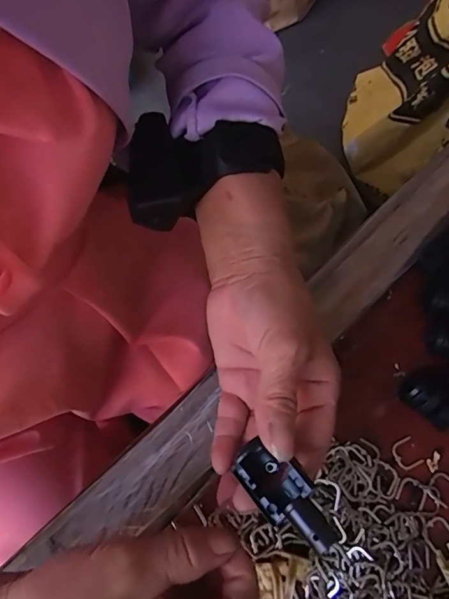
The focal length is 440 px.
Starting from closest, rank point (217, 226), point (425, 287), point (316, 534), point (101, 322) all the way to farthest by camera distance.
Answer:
1. point (316, 534)
2. point (217, 226)
3. point (425, 287)
4. point (101, 322)

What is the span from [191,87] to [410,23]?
1.29 meters

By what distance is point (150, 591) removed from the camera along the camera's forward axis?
17.6cm

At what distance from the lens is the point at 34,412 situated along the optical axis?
33.3 cm

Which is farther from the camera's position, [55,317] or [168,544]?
[55,317]

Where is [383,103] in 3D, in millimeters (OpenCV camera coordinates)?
(380, -469, 1051)

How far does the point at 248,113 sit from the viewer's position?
24.2 centimetres

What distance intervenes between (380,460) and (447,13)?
0.92 metres

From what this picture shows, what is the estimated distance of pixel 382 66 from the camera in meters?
1.02

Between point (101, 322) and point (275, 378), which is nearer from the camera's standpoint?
point (275, 378)

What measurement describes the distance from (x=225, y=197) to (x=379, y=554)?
0.23 metres

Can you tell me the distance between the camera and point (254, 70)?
25.1cm

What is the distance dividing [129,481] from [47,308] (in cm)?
12.5

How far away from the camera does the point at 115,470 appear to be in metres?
0.27

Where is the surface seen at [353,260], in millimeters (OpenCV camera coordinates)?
(91, -27, 311)

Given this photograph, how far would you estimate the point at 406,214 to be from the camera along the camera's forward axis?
327 millimetres

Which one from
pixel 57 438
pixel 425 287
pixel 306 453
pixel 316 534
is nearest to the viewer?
pixel 316 534

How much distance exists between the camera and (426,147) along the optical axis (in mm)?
975

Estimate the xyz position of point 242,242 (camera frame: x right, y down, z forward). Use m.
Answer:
(0.010, -0.031, 0.237)

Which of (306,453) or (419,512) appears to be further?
(419,512)

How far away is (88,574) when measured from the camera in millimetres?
173

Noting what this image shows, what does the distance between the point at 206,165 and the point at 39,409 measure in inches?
8.75

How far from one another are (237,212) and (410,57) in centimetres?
93.0
